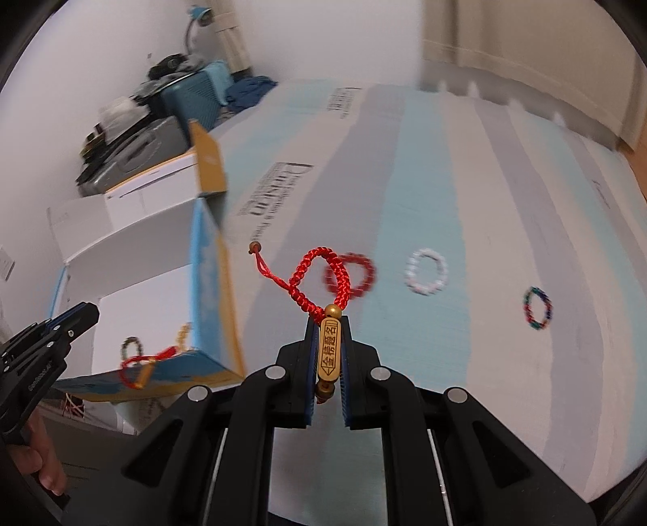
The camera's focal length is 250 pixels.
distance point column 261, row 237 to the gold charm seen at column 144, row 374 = 11.5 in
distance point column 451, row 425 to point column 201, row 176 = 15.7 in
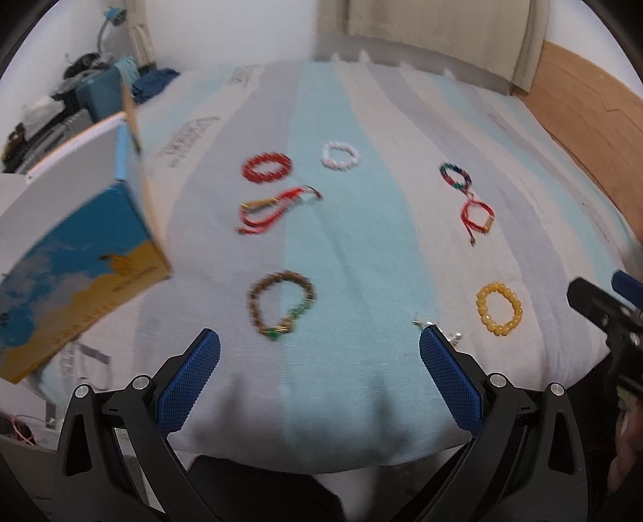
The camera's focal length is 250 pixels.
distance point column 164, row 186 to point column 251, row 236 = 7.6 in
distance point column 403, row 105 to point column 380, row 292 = 25.6 in
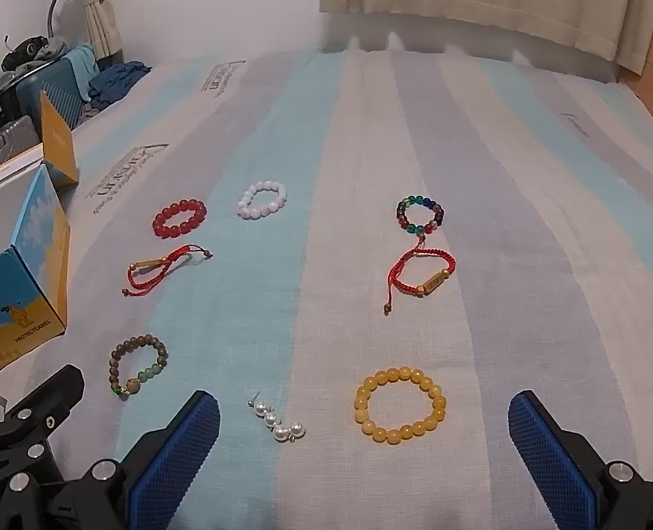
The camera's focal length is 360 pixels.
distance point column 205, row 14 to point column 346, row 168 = 42.3 in
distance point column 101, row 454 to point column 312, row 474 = 7.1 in
